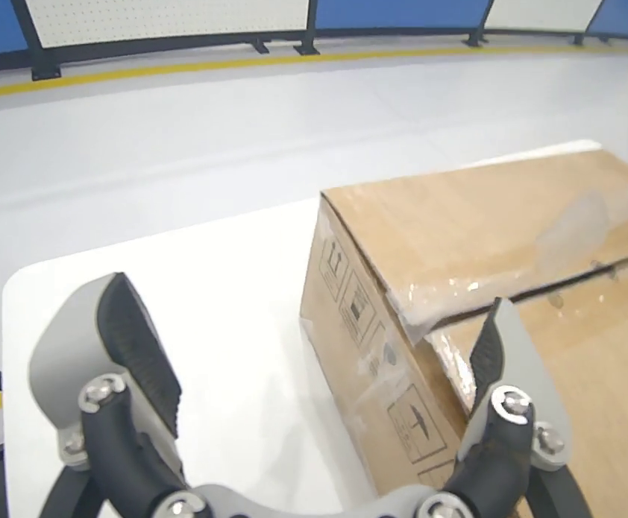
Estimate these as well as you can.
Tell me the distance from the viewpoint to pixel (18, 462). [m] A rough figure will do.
approx. 0.25 m
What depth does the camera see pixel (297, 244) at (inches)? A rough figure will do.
approx. 17 in
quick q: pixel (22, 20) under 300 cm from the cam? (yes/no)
yes
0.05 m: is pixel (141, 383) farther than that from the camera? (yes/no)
yes
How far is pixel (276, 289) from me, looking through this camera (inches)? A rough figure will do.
approx. 15 in
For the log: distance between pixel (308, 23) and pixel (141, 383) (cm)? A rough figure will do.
approx. 261 cm
